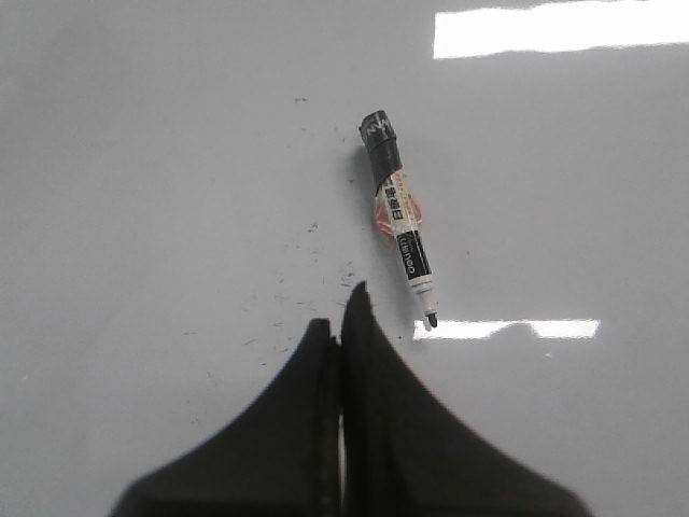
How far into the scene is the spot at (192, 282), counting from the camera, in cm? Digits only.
34.4
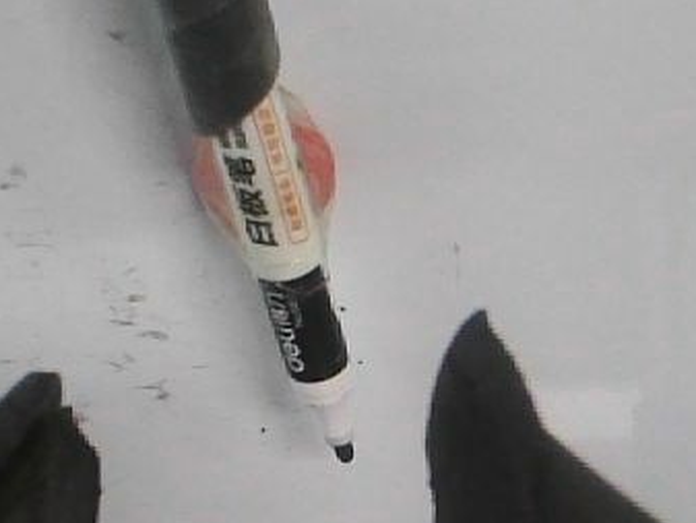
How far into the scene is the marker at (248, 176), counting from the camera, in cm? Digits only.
19.2
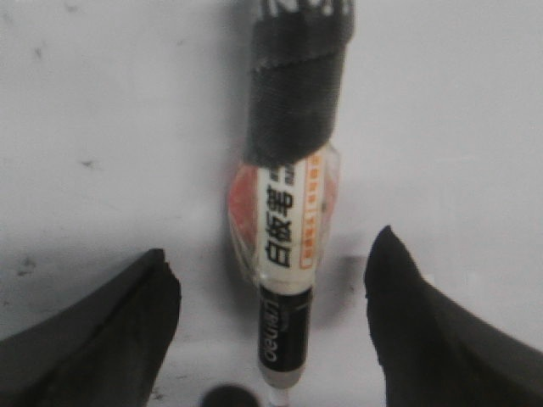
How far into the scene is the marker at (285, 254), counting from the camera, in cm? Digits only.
9.9
